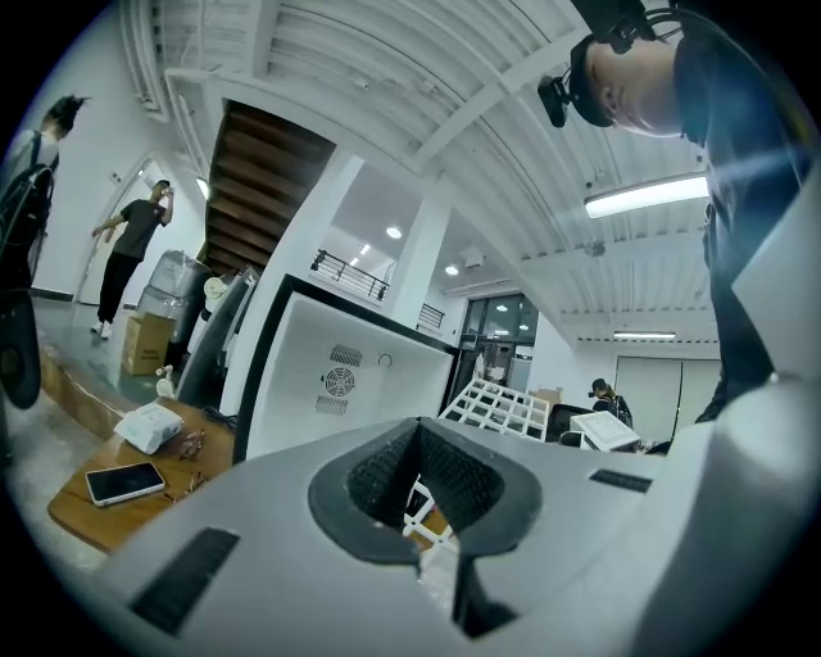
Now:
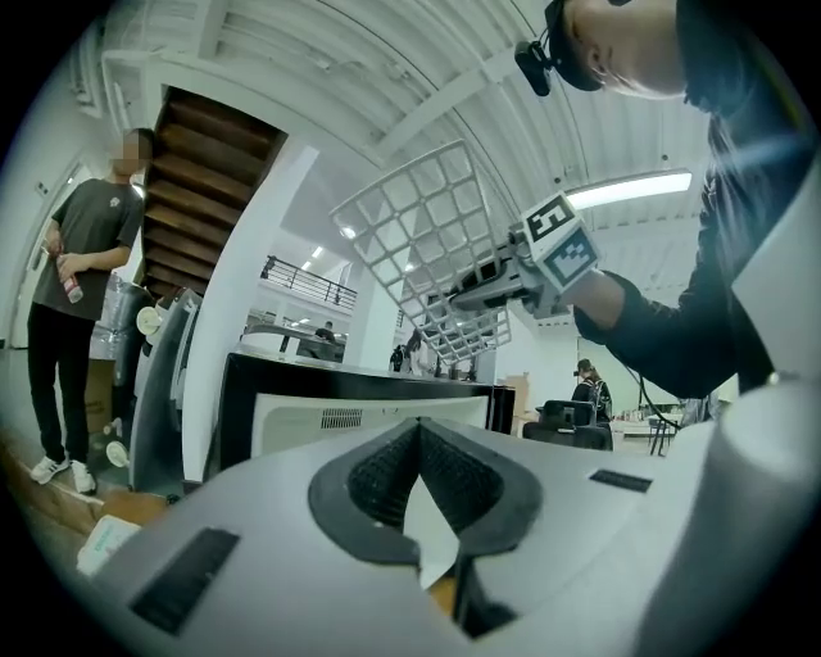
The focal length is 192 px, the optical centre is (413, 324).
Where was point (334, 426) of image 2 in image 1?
[340, 361]
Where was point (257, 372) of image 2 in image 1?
[296, 283]
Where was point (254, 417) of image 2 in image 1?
[290, 301]
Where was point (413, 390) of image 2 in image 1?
[376, 319]
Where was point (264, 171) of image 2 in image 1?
[317, 175]
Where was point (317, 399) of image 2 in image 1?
[319, 302]
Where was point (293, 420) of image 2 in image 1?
[313, 348]
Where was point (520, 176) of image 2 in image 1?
[551, 181]
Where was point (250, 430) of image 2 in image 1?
[287, 306]
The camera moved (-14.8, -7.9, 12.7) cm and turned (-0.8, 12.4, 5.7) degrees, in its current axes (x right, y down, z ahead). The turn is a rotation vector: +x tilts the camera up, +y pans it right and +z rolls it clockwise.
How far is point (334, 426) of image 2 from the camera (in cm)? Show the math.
Match in image 1: (340, 361)
Lens distortion: too large to triangulate
Depth: about 34.2 cm
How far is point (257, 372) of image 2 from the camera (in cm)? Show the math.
Match in image 1: (296, 283)
Lens distortion: too large to triangulate
Depth: about 10.4 cm
